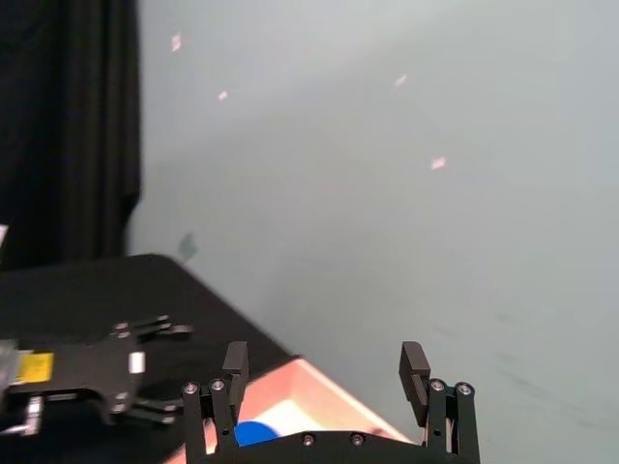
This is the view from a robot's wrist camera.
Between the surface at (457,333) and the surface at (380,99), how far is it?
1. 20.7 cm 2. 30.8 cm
2. 30.8 cm
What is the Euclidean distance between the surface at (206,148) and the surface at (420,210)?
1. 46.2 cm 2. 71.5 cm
1. 46.2 cm
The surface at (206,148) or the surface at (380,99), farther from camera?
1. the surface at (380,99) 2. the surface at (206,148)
2. the surface at (206,148)
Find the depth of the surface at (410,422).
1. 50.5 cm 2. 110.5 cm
1. 50.5 cm
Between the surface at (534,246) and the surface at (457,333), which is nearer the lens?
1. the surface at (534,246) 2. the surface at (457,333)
1. the surface at (534,246)
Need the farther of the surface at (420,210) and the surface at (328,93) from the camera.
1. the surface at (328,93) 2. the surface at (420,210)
1. the surface at (328,93)
